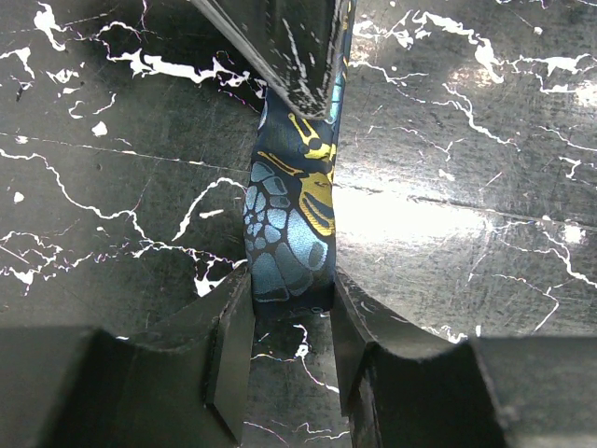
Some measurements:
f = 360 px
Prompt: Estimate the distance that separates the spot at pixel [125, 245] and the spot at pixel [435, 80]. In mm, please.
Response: 168mm

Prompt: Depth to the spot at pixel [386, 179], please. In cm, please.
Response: 17.5cm

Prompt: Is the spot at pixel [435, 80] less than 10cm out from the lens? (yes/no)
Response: no

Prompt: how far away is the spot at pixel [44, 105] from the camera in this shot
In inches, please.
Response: 6.6in

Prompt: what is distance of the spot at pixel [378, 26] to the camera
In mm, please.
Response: 175mm

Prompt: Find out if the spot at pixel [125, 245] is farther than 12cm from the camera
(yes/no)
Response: yes

